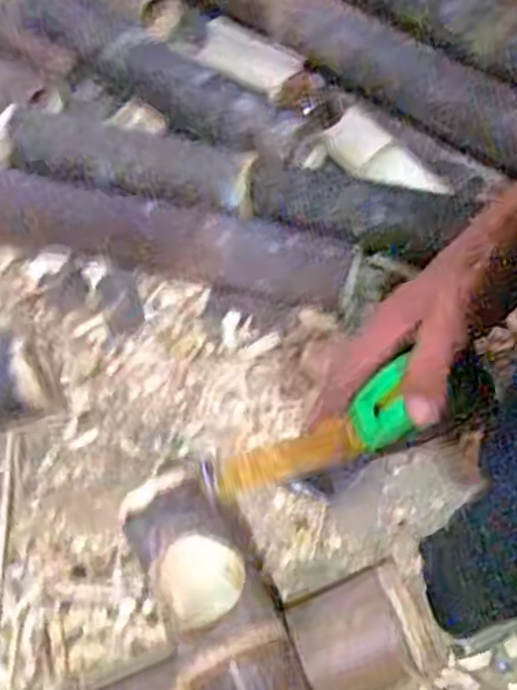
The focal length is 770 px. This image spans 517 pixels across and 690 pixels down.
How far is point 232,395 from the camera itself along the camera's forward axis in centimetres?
68.8

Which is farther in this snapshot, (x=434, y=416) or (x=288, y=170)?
(x=288, y=170)

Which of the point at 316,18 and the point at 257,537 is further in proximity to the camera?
the point at 316,18

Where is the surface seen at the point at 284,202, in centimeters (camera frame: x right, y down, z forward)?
(2.7, -13.0, 71.6)

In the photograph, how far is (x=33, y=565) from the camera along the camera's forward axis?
0.63 m

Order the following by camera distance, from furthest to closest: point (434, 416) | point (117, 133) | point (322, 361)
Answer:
point (117, 133), point (322, 361), point (434, 416)

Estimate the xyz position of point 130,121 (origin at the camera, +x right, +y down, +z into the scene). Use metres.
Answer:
(-0.122, -0.222, 0.808)

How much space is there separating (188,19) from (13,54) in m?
0.18

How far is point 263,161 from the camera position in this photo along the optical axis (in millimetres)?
743

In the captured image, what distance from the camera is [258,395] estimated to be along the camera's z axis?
0.68 m

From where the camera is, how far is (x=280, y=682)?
1.593ft

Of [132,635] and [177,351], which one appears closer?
[132,635]

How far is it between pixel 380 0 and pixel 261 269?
0.994ft

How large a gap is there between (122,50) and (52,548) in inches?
20.36

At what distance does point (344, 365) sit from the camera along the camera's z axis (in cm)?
67.2

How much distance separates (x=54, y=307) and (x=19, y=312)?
0.099 ft

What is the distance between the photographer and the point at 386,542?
61.1 cm

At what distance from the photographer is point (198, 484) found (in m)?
0.54

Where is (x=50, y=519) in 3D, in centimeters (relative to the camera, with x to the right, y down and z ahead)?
(-16.7, 14.4, 65.9)

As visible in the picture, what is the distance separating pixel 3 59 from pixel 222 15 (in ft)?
0.76

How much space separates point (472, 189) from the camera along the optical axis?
27.61 inches

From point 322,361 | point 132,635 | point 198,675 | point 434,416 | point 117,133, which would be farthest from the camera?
point 117,133

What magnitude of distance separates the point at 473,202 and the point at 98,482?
413 millimetres
